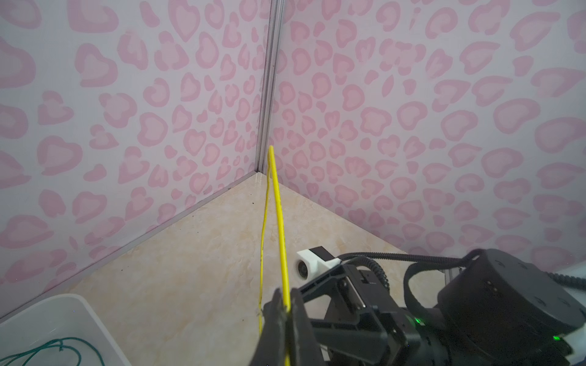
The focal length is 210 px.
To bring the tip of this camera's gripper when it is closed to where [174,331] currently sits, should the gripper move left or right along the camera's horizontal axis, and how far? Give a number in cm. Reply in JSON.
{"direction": "left", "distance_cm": 20.5}

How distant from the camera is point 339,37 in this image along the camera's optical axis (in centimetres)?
58.9

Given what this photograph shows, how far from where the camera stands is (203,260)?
1.650 ft

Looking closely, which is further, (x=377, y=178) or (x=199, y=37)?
(x=377, y=178)

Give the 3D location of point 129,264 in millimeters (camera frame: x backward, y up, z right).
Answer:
(-464, -173, -352)

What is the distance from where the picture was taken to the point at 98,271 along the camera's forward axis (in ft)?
1.445

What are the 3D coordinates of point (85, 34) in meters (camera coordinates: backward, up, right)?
(-0.328, 0.223, -0.320)

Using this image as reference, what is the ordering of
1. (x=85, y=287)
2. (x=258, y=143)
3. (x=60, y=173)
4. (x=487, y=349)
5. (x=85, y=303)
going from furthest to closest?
(x=258, y=143) > (x=85, y=287) > (x=60, y=173) > (x=85, y=303) > (x=487, y=349)

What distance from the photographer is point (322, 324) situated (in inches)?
5.52

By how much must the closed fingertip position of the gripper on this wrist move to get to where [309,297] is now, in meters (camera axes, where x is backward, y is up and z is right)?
(-0.069, -0.034, 0.020)

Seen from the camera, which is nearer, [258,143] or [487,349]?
[487,349]

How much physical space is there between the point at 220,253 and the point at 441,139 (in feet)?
2.141

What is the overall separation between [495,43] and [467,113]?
137 millimetres

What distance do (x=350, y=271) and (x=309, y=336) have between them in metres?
0.128

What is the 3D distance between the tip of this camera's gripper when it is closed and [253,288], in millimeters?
422

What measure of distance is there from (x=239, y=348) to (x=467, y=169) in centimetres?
67.6

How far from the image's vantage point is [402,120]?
58.6 cm

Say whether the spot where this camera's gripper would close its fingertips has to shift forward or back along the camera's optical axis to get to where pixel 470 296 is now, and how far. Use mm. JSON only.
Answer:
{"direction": "forward", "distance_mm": 62}

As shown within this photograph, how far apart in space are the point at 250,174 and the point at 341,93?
45.3cm

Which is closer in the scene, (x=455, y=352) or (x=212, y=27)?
(x=455, y=352)

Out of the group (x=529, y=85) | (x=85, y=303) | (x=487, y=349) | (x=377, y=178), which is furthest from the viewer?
(x=377, y=178)

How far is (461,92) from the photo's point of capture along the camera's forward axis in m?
0.501

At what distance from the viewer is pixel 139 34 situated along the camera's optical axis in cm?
38.7

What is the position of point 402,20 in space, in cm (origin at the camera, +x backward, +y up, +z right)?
(-50.8, 37.7, 29.2)

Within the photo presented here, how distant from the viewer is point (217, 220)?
2.018 ft

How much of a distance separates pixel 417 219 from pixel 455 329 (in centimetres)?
57.6

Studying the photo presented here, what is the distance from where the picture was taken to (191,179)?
2.034 feet
